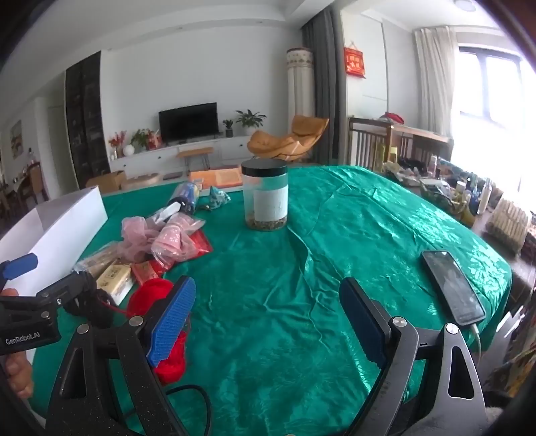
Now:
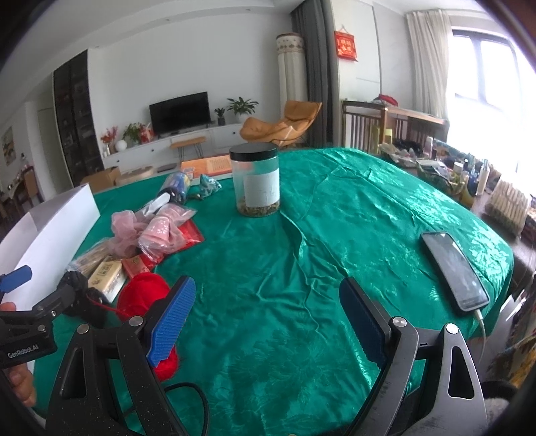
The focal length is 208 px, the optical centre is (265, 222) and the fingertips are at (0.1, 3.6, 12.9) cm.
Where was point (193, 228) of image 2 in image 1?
[202, 238]
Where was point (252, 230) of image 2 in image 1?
[260, 243]
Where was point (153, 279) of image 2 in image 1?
[165, 286]
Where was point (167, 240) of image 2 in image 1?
[179, 249]
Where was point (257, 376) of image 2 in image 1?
[262, 382]
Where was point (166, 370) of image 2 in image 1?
[174, 373]
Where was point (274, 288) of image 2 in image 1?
[280, 300]
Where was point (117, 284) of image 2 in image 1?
[125, 288]
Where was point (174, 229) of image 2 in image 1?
[185, 239]
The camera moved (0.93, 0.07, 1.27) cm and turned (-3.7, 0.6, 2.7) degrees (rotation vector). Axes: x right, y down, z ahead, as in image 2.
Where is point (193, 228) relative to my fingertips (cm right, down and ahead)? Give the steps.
Same point in image 1: (202, 238)
Lens distortion: small
Without the rotation = (202, 238) rotated by (3.7, -0.6, -2.7) degrees = (200, 228)
Parallax in x = 200 - 193 = 7 px, too small to triangulate
Depth ≈ 31.7 cm
Right of the camera ≈ -11.6 cm
Down from the camera ≈ 1.0 cm
Offset = (right, down, depth) - fingertips = (-11.6, 1.0, 31.7) - (0.1, 3.6, 12.9) = (-11.7, -2.6, 18.8) cm
Between the fingers? no
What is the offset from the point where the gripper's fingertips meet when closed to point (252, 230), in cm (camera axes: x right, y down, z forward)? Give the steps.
Same point in image 1: (260, 243)
Lens distortion: small
Without the rotation = (260, 243) rotated by (3.7, -0.6, -2.7) degrees = (259, 230)
Parallax in x = 259 - 252 = 7 px, too small to triangulate
Depth ≈ 33.4 cm
Right of the camera = (x - centre x) · depth / focal length = (252 - 265) · 33.4 / 208 = -2.1 cm
Down from the camera = (y - centre y) · depth / focal length = (230 - 222) · 33.4 / 208 = 1.3 cm
Offset = (right, down, depth) - fingertips = (-2.1, 1.3, 33.4) - (0.1, 3.6, 12.9) = (-2.2, -2.3, 20.5) cm
Between the fingers? no
